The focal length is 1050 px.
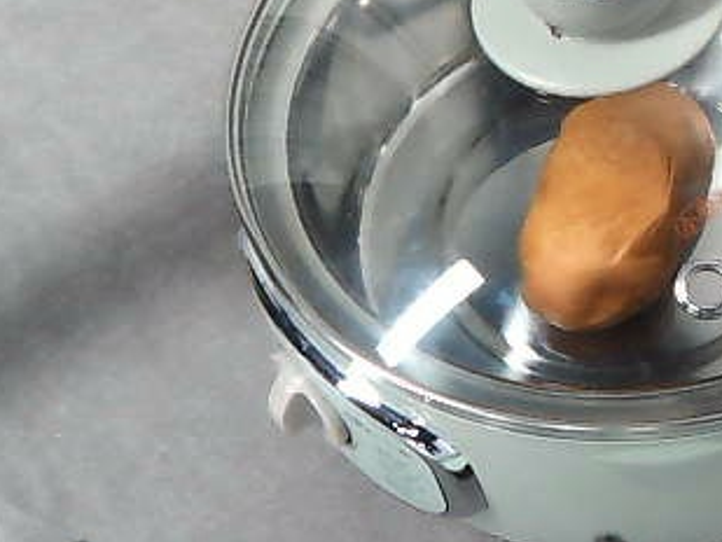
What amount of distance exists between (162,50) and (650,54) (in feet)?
1.094

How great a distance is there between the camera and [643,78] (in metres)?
0.285

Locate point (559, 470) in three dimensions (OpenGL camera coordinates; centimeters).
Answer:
(5.5, -5.5, -29.0)

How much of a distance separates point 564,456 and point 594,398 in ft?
0.060

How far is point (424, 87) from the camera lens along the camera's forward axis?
439 millimetres

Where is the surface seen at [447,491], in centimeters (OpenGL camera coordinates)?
(2.7, -6.9, -32.8)

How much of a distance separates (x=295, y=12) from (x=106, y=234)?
18.4 cm

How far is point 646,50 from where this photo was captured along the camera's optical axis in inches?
11.20

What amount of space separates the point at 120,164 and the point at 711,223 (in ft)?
0.928

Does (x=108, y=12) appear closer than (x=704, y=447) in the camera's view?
No

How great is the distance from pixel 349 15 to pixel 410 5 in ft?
0.103

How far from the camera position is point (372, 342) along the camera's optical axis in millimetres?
303

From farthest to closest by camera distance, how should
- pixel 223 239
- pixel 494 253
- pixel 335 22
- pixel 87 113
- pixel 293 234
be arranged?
pixel 87 113
pixel 223 239
pixel 494 253
pixel 335 22
pixel 293 234

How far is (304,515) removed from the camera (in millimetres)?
419

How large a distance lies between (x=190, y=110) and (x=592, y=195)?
10.11 inches

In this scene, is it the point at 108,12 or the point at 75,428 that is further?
the point at 108,12

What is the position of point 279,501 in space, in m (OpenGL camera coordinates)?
(-0.033, -0.094, -0.424)

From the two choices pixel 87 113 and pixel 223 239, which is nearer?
pixel 223 239

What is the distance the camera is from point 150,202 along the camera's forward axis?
513 mm

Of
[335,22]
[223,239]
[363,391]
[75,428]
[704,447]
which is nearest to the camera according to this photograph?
[704,447]

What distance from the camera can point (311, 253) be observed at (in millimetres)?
328

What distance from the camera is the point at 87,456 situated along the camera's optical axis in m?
0.453

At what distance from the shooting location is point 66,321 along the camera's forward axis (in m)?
0.490
